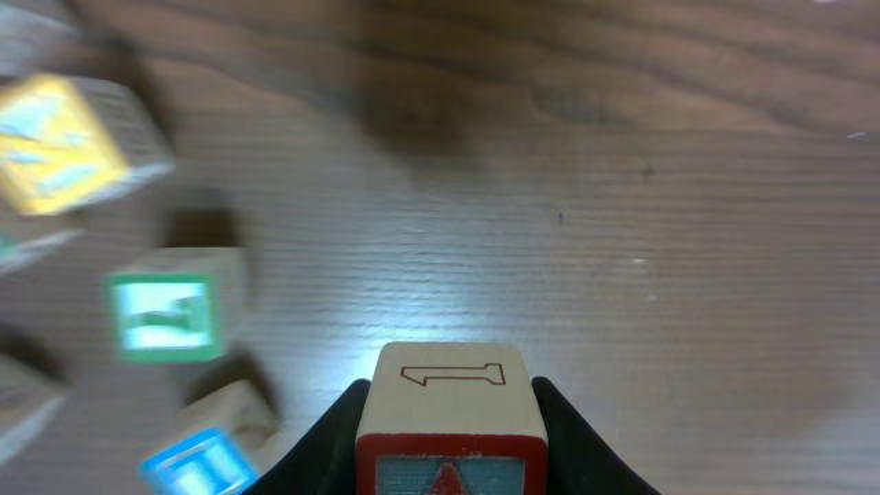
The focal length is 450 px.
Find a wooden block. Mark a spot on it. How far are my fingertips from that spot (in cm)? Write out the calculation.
Where the fingertips would meet: at (438, 406), depth ≈ 9.5 cm
Wooden block: at (179, 293), depth ≈ 13.5 cm
Forward = object depth − fingertip depth = 13.5 − 9.5 = 4.0 cm
Right of the fingertips ≈ -7.9 cm
Down from the fingertips ≈ -2.0 cm
Straight-line distance = √(forward² + right² + down²) = √(4.0² + (-7.9)² + (-2.0)²) = 9.1 cm
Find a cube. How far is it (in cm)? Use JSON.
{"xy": [32, 393], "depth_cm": 16.3}
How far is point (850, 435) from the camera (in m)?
0.214
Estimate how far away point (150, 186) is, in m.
0.155
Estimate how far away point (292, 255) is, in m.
0.166
